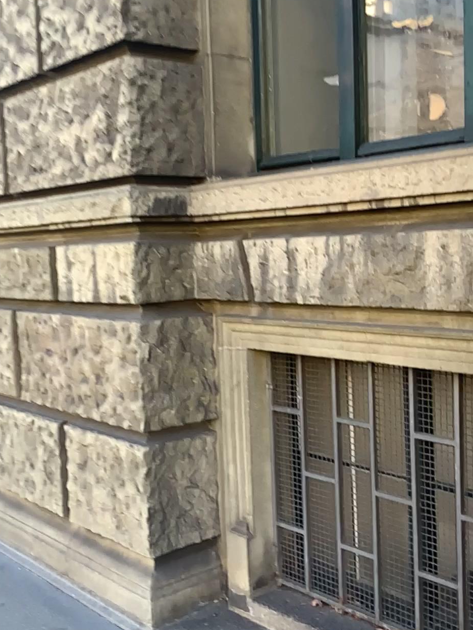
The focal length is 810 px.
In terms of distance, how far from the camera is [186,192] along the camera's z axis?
10.6 feet

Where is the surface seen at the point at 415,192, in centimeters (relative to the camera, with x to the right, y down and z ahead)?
(51, -35, 233)

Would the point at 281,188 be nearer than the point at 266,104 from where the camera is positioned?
Yes

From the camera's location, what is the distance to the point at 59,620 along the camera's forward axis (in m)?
3.41

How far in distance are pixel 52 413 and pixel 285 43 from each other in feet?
6.68

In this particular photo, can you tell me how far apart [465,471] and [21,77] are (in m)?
2.57

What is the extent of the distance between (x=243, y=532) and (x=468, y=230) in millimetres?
1707

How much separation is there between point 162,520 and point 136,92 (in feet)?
5.67

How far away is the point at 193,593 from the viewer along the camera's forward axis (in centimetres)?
342

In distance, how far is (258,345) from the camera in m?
3.10

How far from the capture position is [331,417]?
10.2 ft

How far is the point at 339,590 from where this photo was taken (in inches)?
124

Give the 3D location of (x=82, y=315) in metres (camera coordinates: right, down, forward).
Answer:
(-0.67, 0.00, 3.49)

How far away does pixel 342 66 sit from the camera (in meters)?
3.03

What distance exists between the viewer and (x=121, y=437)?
3.34 metres

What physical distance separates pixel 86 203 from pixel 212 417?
105 centimetres

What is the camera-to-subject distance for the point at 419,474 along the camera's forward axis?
9.23 feet

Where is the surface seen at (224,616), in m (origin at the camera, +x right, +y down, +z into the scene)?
(-0.05, 1.22, 3.31)

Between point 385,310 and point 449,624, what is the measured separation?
1.09 m
